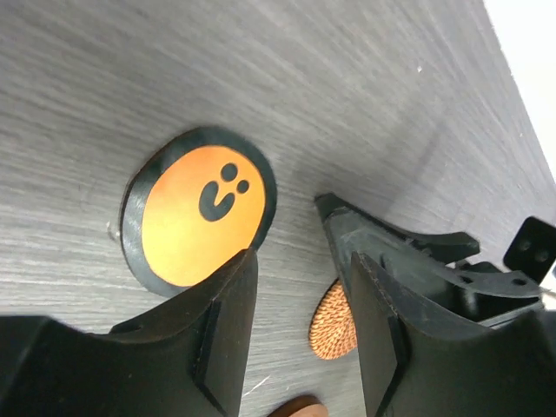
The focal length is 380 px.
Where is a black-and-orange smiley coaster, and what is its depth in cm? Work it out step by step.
Location: (200, 195)
Opposite edges: (123, 248), (268, 162)
Size in the image = sqrt((268 - 123)**2 + (248 - 162)**2) = 169 px
Actual size ~ 8.0 cm
Distance = focal length * actual size / size in the image = 380 * 8.0 / 169 = 18.0 cm
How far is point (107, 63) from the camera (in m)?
0.13
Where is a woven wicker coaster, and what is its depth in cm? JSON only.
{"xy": [333, 340], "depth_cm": 31.8}
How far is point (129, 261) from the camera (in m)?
0.17
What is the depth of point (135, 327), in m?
0.07
